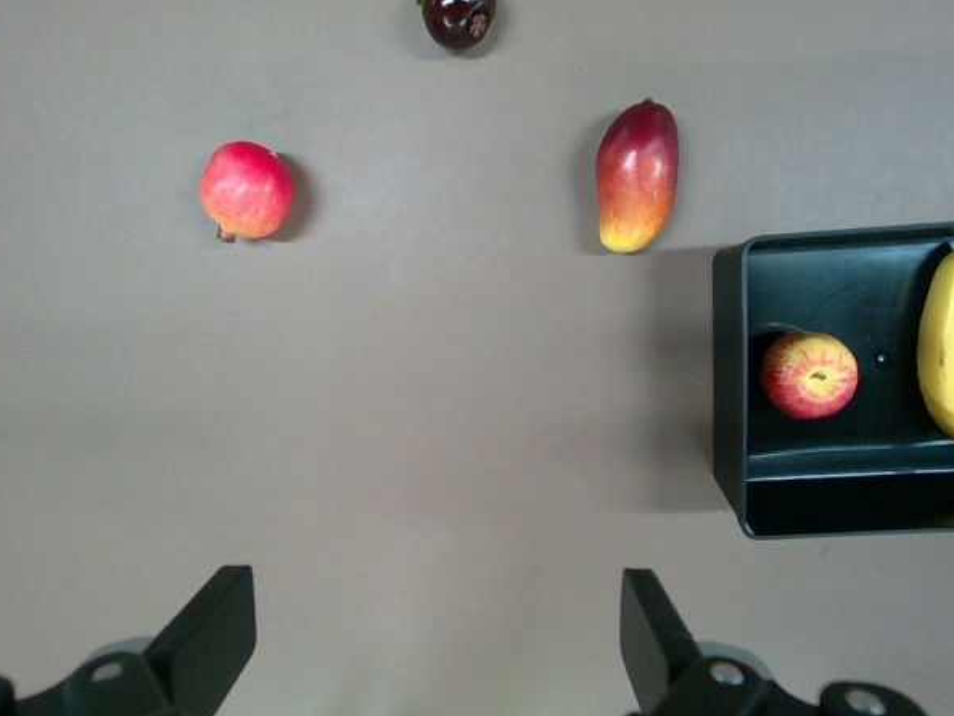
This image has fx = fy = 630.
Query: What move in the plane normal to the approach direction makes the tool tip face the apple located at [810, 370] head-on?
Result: right: 11.1 inches, up: 1.1 inches
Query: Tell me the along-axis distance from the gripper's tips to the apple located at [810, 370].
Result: 13.7 inches
